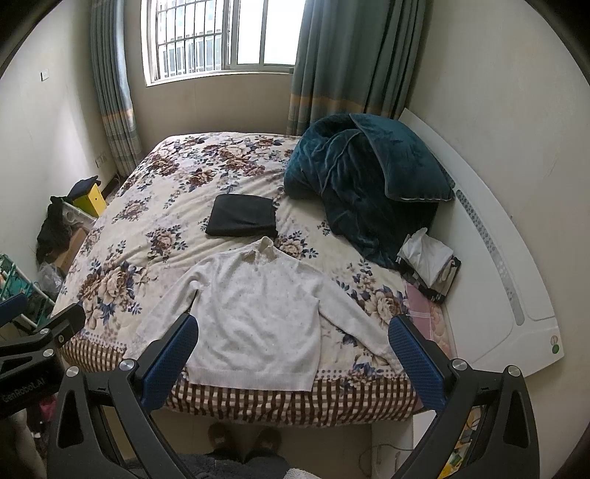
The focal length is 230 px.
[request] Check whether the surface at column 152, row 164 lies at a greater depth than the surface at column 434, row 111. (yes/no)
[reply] Yes
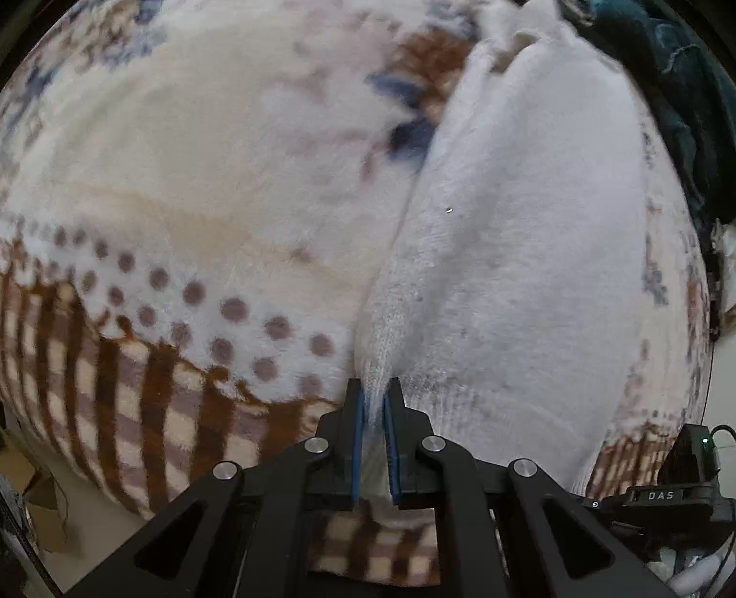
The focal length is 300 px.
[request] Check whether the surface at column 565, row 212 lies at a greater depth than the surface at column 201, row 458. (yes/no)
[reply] Yes
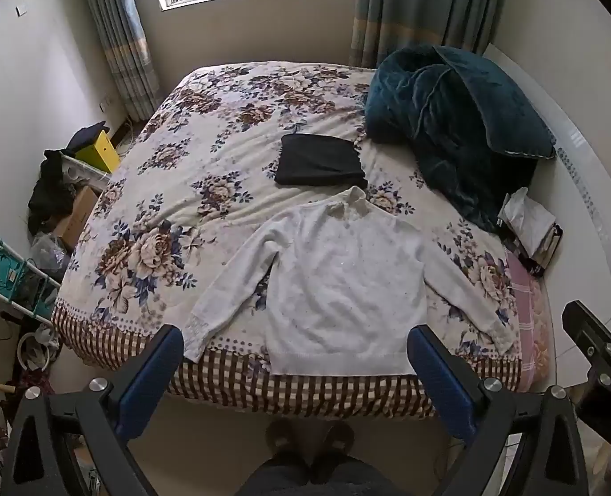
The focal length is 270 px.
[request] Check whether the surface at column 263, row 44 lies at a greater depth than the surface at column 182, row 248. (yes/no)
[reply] Yes
